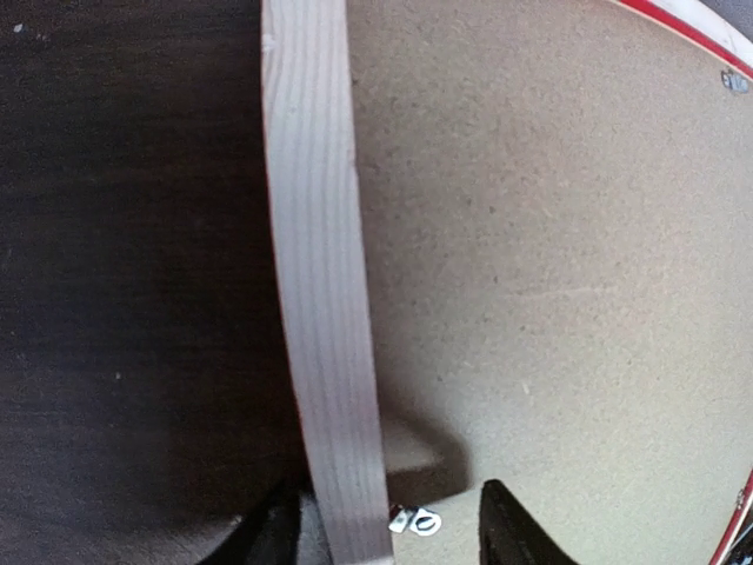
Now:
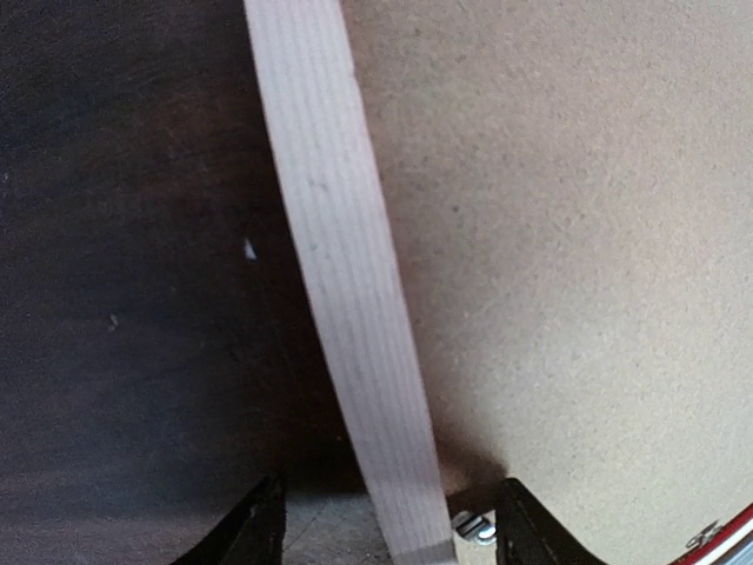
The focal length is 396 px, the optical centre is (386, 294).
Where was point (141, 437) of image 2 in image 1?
out of view
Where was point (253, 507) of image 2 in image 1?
on the gripper
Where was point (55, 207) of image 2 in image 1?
[186, 427]
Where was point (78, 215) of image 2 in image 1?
[213, 440]
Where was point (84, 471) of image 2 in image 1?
out of view
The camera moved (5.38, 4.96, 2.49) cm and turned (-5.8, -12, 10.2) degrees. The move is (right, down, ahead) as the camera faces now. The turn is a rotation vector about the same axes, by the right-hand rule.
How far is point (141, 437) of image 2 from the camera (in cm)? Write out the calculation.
In image 1: out of view, so can't triangulate
Depth ≈ 8.5 cm
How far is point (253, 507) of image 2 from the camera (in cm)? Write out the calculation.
In image 1: it moves with the camera, so can't triangulate
Depth ≈ 7.5 cm
